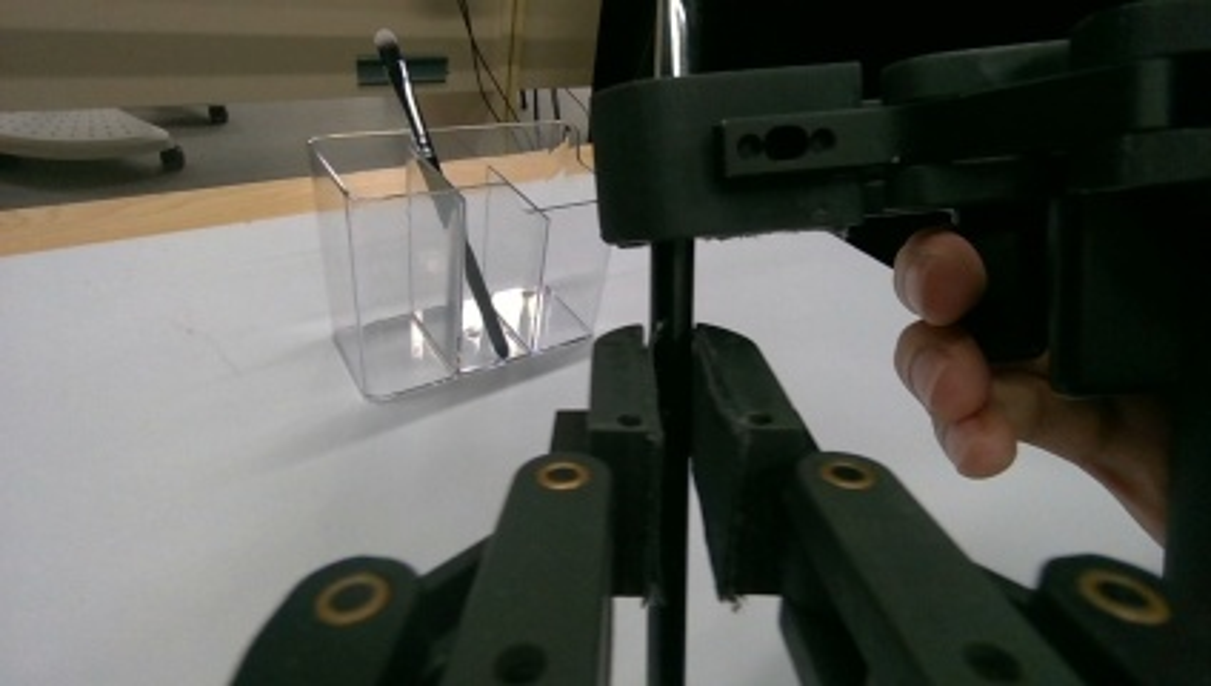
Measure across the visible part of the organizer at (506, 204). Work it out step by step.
Actual span ≈ 11.3 cm
Edges: (448, 131), (480, 369)
Apparent span = √((480 − 448)² + (369 − 131)²) = 240 px
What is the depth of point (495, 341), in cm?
30.0
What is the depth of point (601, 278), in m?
0.32
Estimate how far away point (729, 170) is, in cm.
7.3
